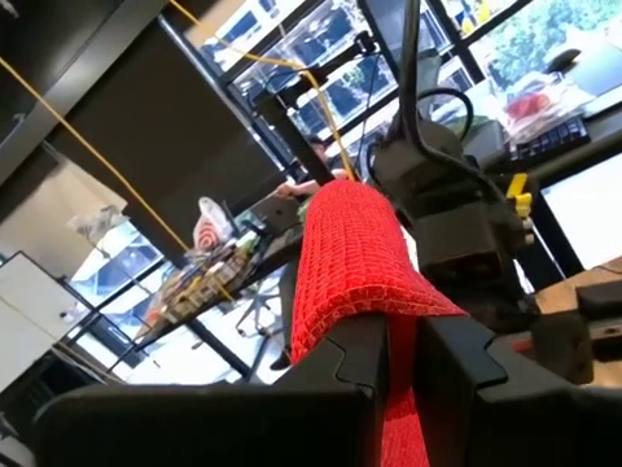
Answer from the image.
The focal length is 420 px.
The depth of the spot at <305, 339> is 86 millimeters.
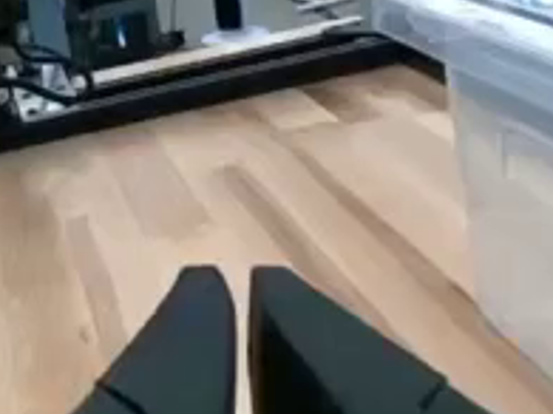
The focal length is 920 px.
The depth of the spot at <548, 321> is 386 millimeters.
